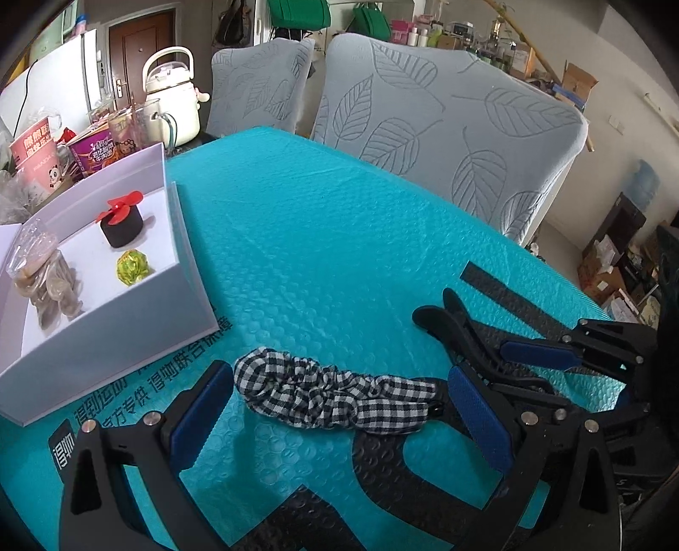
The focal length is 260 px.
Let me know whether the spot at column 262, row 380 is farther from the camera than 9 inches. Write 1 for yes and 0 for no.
0
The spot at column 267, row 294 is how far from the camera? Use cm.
16.3 centimeters
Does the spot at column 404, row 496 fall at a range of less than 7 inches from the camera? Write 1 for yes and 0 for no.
1
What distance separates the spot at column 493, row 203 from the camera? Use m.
0.314 meters
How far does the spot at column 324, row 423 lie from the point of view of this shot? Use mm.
102 millimeters
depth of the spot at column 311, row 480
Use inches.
3.8 inches
